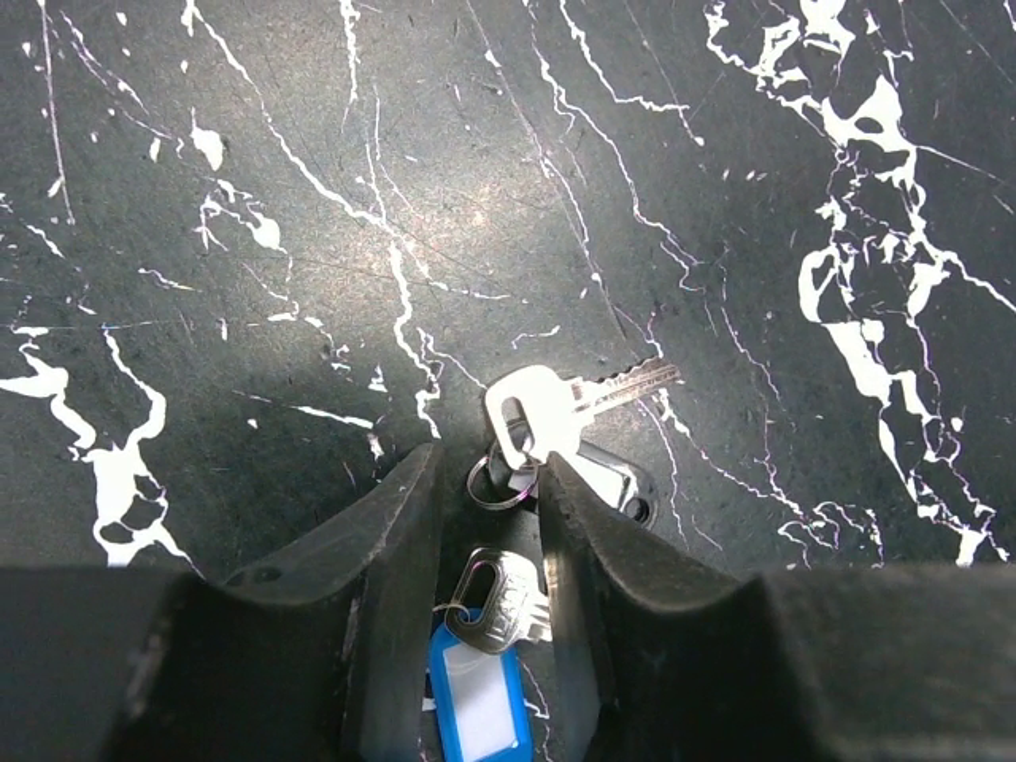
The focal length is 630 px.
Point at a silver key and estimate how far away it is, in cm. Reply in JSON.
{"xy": [516, 610], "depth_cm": 15.4}
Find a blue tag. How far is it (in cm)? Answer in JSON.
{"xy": [478, 686], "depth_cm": 15.1}
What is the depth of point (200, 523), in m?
0.139
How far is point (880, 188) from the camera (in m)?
0.180
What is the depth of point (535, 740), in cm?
16.1
